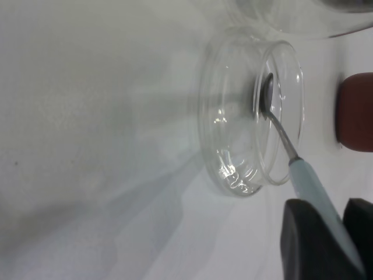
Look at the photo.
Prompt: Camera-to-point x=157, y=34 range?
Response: 13.6 centimetres

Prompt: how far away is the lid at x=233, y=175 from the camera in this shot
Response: 19.9 centimetres

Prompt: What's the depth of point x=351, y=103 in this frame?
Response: 39.4 centimetres

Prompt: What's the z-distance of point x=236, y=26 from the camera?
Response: 19.1 centimetres

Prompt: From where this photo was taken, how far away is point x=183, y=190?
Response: 15.8 centimetres

